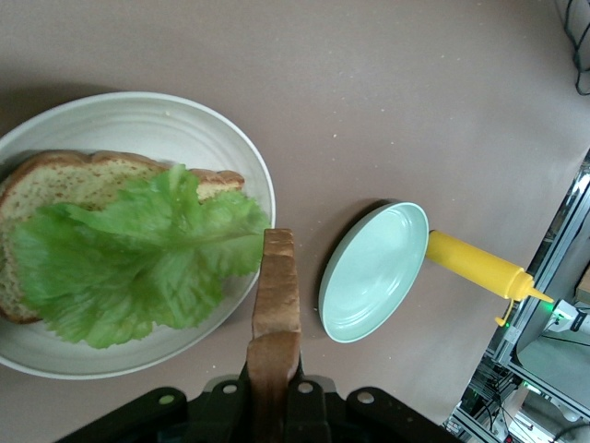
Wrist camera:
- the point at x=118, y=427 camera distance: 96 mm
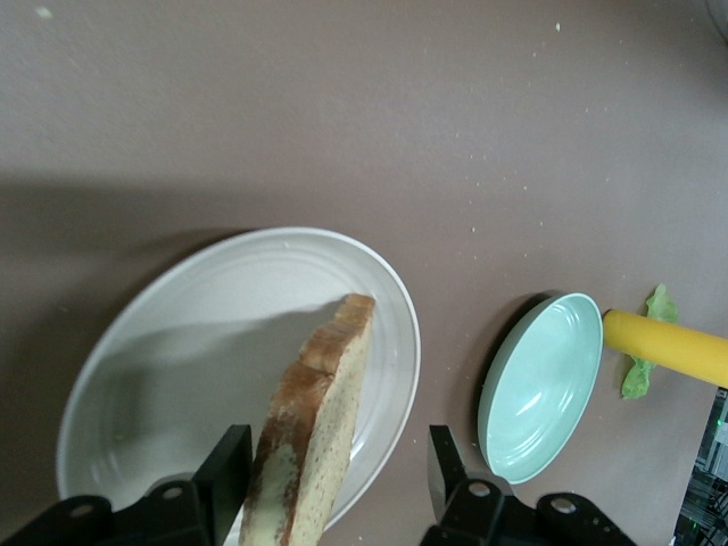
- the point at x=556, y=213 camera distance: 430 mm
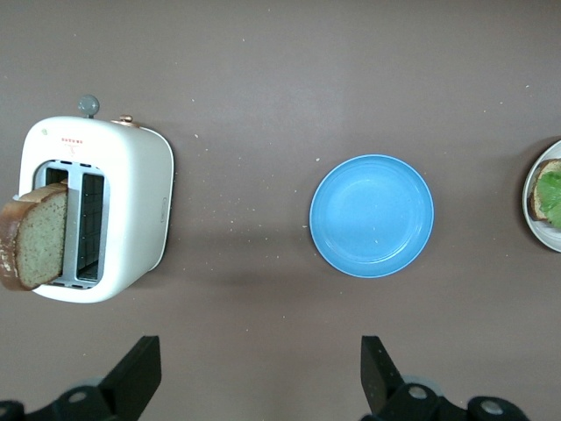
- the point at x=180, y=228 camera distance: 560 mm
